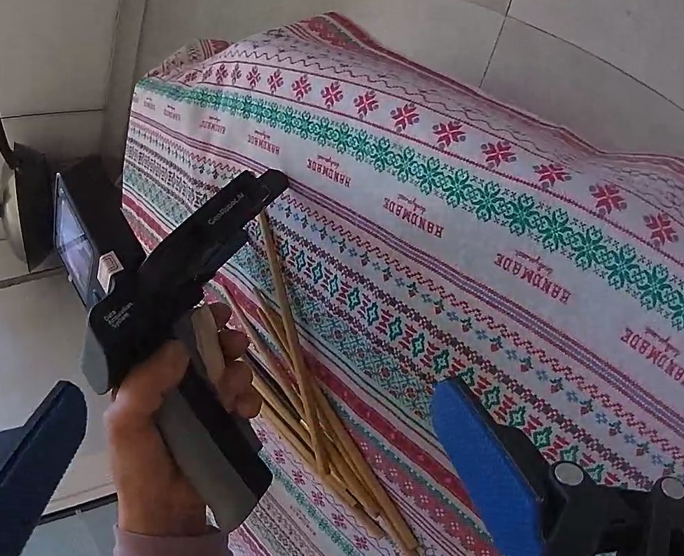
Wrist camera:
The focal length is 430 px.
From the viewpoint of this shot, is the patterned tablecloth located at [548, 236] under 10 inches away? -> yes
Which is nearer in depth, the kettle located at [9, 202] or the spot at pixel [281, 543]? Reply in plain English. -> The closer one is the spot at pixel [281, 543].
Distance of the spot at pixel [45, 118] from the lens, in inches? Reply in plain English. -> Roughly 36.0 inches.
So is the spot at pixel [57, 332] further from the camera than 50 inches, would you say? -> no
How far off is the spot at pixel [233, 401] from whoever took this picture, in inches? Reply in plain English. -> About 8.7 inches from the camera.
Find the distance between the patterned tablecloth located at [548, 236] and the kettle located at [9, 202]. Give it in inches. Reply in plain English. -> Looks like 41.9 inches.
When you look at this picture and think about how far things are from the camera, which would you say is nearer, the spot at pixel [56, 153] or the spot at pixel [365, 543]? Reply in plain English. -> It's the spot at pixel [365, 543].
